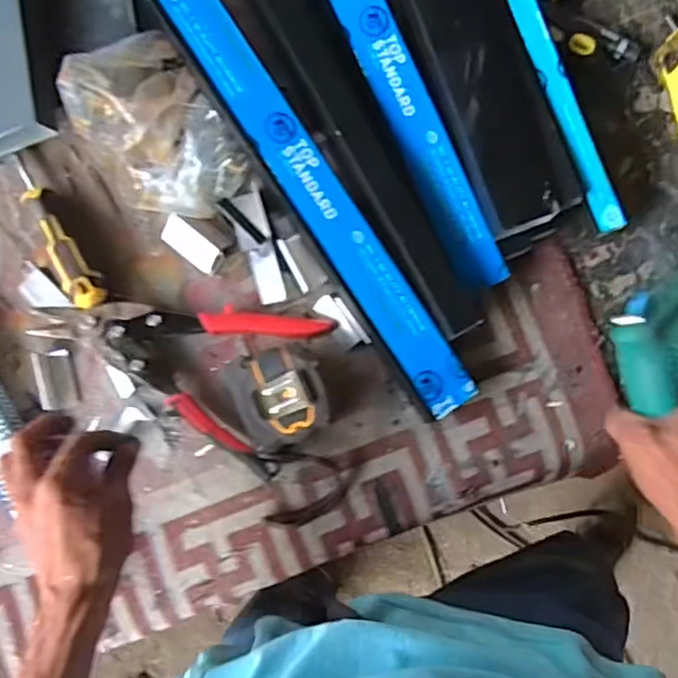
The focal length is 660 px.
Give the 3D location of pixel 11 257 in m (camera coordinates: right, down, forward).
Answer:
(-0.277, -0.068, 0.574)

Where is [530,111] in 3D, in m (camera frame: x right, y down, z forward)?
(0.153, -0.179, 0.540)

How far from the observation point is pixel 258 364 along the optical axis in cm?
51.8

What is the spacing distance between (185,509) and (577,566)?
1.441 ft

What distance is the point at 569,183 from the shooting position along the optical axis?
1.807 feet

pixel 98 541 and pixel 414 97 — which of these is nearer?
pixel 98 541

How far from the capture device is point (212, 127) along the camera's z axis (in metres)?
0.57

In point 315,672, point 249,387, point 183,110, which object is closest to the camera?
point 315,672

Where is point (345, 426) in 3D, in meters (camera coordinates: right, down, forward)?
(0.006, 0.076, 0.559)

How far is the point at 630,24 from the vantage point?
23.86 inches

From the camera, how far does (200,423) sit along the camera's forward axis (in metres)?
0.53

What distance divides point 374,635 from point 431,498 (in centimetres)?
17.9

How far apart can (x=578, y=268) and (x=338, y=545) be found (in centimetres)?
31.8

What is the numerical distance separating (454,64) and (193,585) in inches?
18.45

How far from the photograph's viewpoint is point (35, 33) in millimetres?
545

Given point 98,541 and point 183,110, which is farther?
point 183,110

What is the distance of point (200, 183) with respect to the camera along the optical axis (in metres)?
0.56

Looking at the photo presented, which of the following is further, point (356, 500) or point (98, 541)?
point (356, 500)

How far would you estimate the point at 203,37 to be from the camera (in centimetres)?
54.3

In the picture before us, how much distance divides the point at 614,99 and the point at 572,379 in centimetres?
24.9

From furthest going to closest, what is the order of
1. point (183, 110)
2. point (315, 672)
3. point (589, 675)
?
point (183, 110) → point (589, 675) → point (315, 672)

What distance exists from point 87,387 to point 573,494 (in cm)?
94.7

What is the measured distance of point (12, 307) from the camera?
0.57 meters
